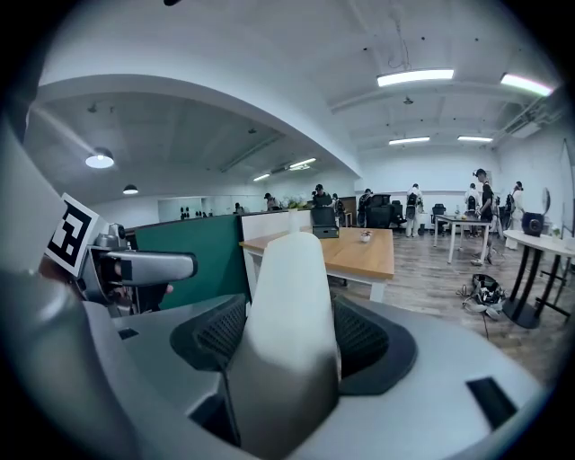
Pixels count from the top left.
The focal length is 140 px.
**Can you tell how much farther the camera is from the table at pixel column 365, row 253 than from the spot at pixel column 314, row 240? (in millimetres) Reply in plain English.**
492 mm.

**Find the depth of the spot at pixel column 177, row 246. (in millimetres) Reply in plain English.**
I'd estimate 707 mm.

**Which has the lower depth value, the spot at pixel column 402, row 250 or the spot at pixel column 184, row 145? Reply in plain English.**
Pretty sure it's the spot at pixel column 402, row 250.

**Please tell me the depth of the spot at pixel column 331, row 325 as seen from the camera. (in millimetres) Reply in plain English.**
73 mm or so.

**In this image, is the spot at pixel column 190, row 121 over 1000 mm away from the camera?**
Yes.

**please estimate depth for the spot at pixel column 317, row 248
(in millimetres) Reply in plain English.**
Looks like 117 mm.

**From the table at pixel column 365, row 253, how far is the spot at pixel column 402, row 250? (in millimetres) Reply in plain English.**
Looks like 2822 mm.

